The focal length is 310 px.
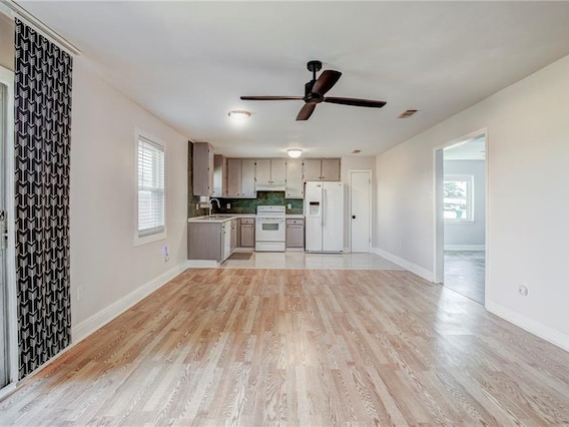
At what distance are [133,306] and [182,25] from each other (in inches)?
118

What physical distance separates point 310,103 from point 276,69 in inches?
16.7

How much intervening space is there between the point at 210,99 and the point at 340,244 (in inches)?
207

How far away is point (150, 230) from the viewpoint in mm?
4325

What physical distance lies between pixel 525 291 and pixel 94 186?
432 centimetres

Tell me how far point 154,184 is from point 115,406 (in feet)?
10.9

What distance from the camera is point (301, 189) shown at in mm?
8216

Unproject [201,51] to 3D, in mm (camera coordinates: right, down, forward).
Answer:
(-667, -1300, 2489)

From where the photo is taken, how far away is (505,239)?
3438mm

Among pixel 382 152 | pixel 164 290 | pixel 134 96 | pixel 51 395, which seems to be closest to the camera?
pixel 51 395

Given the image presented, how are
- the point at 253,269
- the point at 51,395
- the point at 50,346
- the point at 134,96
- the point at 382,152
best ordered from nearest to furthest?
1. the point at 51,395
2. the point at 50,346
3. the point at 134,96
4. the point at 253,269
5. the point at 382,152

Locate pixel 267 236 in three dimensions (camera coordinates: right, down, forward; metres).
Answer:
(-0.43, 0.58, 7.99)

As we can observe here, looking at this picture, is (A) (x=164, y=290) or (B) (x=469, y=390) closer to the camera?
(B) (x=469, y=390)

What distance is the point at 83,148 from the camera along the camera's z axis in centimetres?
278

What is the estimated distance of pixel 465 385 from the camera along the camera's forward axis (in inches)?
84.1

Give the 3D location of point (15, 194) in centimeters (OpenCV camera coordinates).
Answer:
(-177, -12, 199)

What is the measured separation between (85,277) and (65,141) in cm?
121

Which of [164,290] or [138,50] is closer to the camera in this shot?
[138,50]

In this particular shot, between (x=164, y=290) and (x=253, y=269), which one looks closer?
(x=164, y=290)

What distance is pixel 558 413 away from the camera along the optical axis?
1865 millimetres

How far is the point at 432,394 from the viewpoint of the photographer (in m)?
2.02

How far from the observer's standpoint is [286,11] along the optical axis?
1.99m

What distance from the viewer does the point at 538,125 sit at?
302 centimetres
